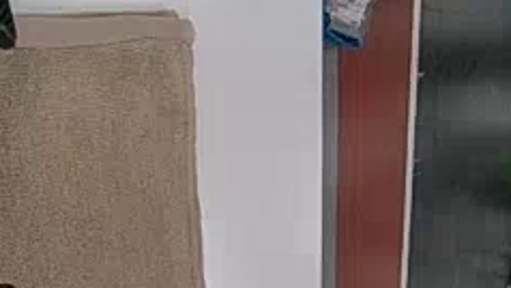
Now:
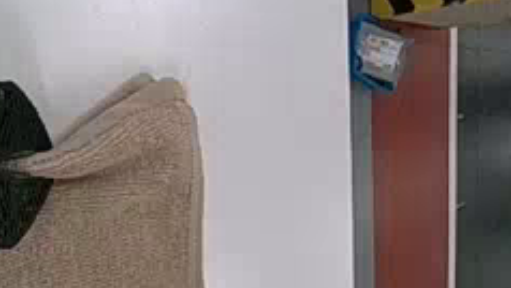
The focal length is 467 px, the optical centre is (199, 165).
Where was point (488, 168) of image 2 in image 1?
[444, 126]
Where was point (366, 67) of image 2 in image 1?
[333, 24]
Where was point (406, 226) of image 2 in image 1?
[367, 179]
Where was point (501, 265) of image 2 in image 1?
[451, 217]
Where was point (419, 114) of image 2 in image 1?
[382, 72]
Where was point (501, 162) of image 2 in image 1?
[456, 120]
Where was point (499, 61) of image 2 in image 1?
[458, 22]
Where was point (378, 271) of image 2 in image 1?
[340, 221]
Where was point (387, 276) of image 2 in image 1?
[348, 225]
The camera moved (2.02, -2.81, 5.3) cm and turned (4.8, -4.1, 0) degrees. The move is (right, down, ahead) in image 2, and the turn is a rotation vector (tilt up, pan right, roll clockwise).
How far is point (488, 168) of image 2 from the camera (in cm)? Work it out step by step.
Same point in image 1: (444, 126)
Lens distortion: small
Without the rotation = (444, 126) rotated by (-4.8, 4.1, 0) degrees = (487, 164)
Disparity in y = 164 - 168 = -4 px, too small to triangulate
Depth ~ 283.4 cm
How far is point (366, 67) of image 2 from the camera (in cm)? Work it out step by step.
Same point in image 1: (333, 24)
Lens distortion: small
Without the rotation = (333, 24) rotated by (-4.8, 4.1, 0) degrees = (367, 63)
Disparity in y = 63 - 67 = -4 px, too small to triangulate
Depth ~ 176.8 cm
